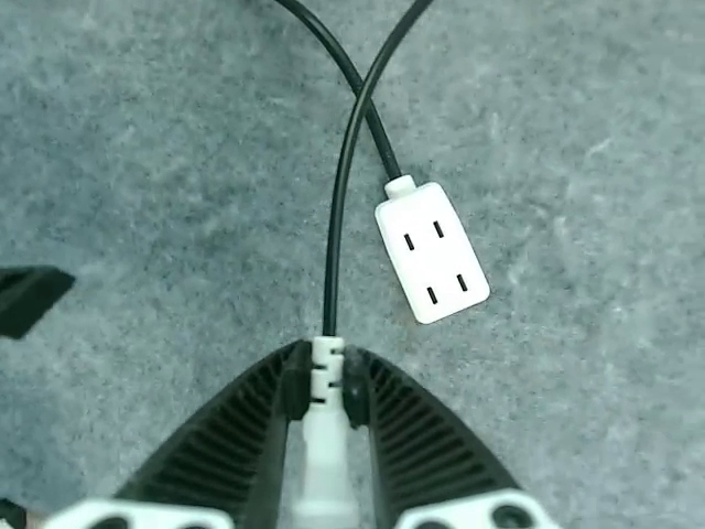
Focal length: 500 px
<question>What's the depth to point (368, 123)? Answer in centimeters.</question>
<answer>20.3 cm</answer>
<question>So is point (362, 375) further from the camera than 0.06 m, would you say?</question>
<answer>yes</answer>
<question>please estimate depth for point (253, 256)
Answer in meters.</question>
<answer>0.214 m</answer>
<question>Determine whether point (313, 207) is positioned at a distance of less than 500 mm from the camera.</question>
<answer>yes</answer>
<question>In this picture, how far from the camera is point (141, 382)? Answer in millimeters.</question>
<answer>218 mm</answer>
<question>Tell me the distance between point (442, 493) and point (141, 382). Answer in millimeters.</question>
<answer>177 mm</answer>
